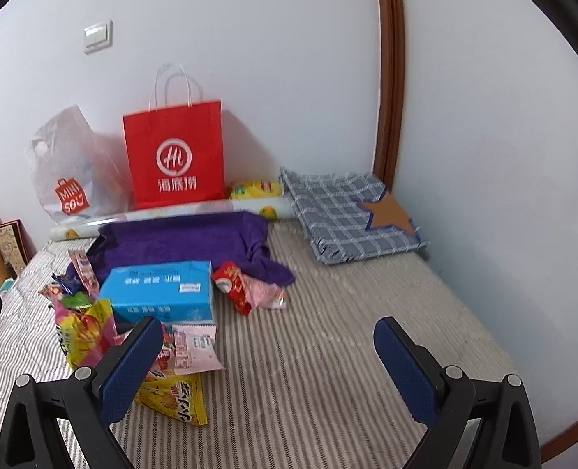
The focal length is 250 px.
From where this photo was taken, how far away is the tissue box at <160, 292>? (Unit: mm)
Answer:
roughly 264 mm
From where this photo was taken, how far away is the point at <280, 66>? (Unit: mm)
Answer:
roughly 544 mm
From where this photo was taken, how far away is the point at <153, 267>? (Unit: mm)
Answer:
roughly 307 mm
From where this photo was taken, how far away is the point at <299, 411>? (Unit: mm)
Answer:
roughly 208 mm
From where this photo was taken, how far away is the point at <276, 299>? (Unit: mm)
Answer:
roughly 331 mm
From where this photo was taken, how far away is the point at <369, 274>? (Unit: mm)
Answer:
roughly 414 mm
